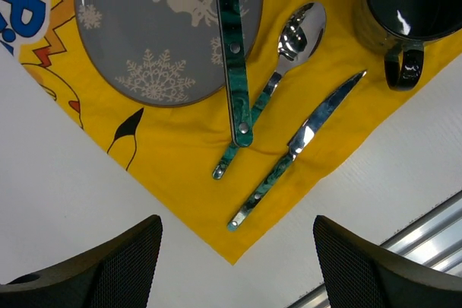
Input: Which horizontal side of the plate at <154, 49> does the robot's hand occupy in the photo?
(A) left (B) right
Output: (B) right
Input: To place the green marbled cutlery handle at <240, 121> at the mug, would a person move it down or up in the picture?
(A) up (B) down
Output: (A) up
Input: To get to the green marbled cutlery handle, must the plate at <154, 49> move right or left in the picture?
(A) right (B) left
Output: (A) right
Input: So to get the green marbled cutlery handle to the plate at <154, 49>, are we moving it closer to the camera or farther from the camera?
(A) closer (B) farther
Output: (B) farther
Input: In this image, would the plate at <154, 49> be right or left of the mug?
(A) right (B) left
Output: (B) left
Input: Would a robot that picked up the mug and carried it to the green marbled cutlery handle need to move it farther from the camera or closer to the camera?
(A) farther (B) closer
Output: (B) closer
Input: From the green marbled cutlery handle, is the plate at <154, 49> down or up in the frame?
(A) down (B) up
Output: (B) up
